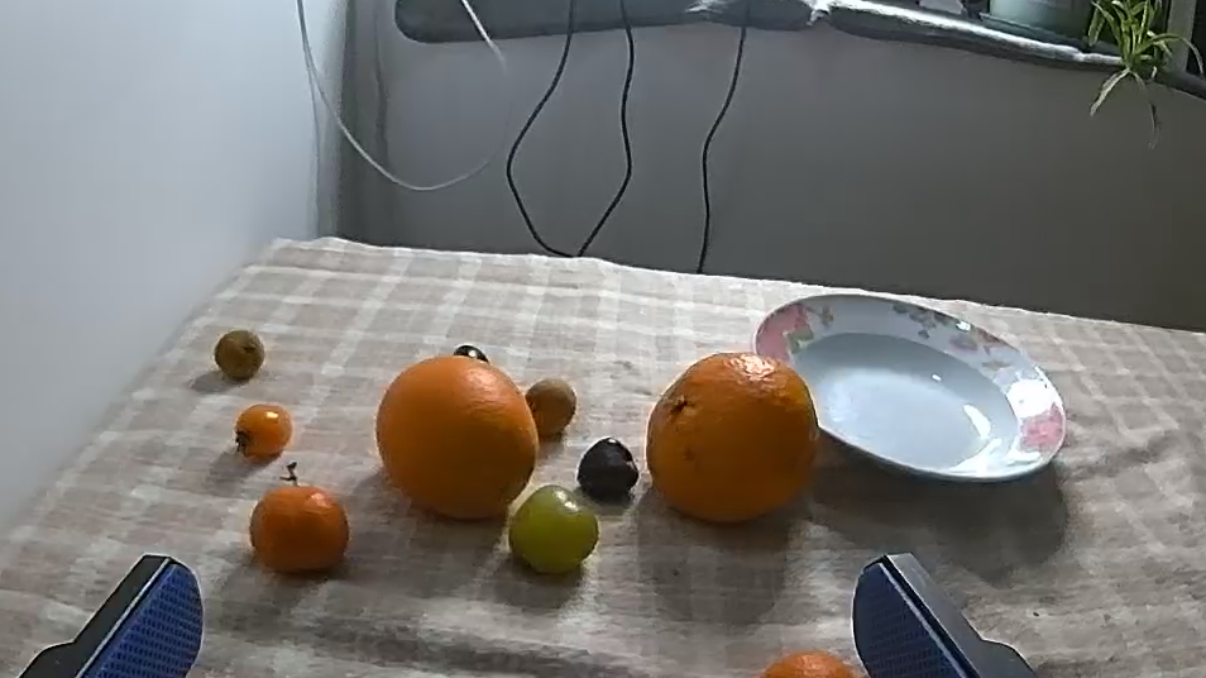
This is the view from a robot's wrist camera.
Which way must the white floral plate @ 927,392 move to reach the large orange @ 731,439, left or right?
Left.
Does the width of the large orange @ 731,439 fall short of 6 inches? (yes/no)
Yes.
